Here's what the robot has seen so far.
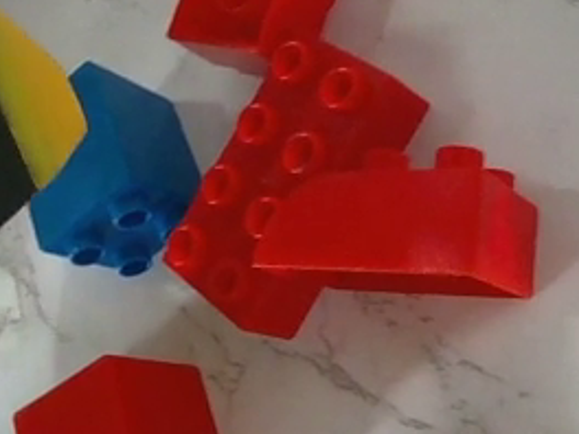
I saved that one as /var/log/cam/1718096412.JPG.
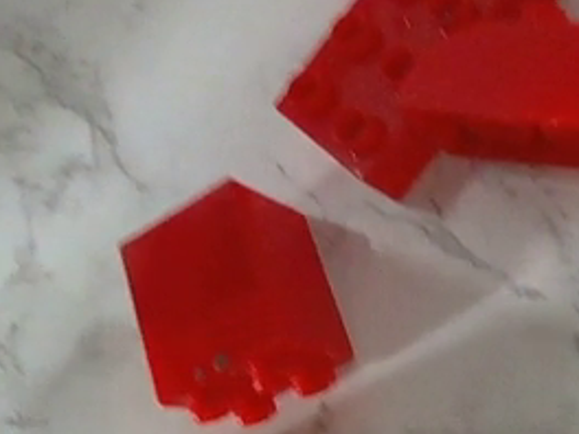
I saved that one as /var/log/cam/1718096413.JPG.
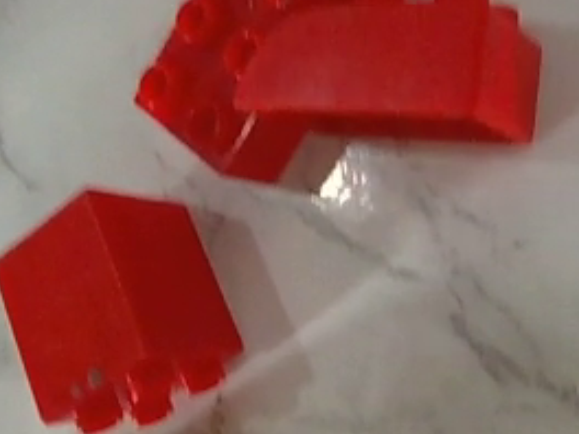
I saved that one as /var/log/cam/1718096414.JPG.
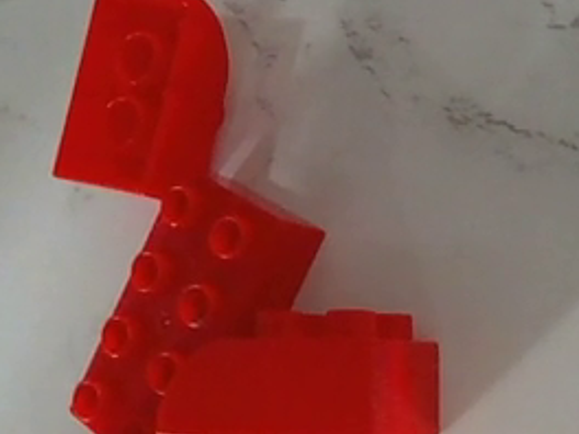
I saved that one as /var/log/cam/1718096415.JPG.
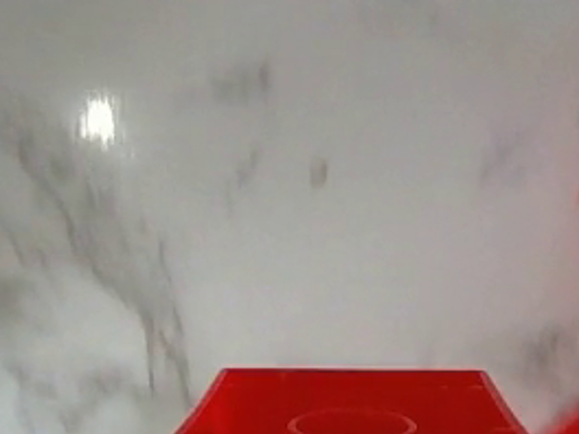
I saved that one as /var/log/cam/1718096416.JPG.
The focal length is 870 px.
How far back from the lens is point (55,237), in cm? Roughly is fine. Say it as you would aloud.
Nineteen centimetres.

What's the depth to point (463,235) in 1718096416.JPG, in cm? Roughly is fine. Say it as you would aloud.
Seventeen centimetres.

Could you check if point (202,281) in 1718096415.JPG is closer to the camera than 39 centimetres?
Yes.

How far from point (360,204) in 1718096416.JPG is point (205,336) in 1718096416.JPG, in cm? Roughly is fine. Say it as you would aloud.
Four centimetres.

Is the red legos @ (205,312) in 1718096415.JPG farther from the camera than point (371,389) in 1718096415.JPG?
Yes.

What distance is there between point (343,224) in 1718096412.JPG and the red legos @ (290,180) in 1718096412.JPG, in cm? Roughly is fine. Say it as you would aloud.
Three centimetres.

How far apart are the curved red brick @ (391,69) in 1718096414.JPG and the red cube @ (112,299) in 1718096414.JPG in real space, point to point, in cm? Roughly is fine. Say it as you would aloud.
Seven centimetres.

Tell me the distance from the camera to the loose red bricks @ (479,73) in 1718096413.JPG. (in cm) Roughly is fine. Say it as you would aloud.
Sixteen centimetres.

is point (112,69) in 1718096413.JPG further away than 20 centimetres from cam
Yes.

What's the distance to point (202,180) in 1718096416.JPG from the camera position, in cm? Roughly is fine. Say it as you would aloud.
Nineteen centimetres.

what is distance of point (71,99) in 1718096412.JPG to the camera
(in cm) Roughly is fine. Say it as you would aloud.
Sixteen centimetres.

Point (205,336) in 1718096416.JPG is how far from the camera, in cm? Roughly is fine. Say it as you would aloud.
Eighteen centimetres.

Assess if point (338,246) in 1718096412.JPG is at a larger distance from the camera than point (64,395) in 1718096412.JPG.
No.

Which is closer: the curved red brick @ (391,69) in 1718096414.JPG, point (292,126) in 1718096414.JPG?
The curved red brick @ (391,69) in 1718096414.JPG.

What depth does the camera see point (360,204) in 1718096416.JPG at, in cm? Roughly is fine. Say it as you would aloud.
Eighteen centimetres.

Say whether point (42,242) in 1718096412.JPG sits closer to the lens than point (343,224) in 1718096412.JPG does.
No.

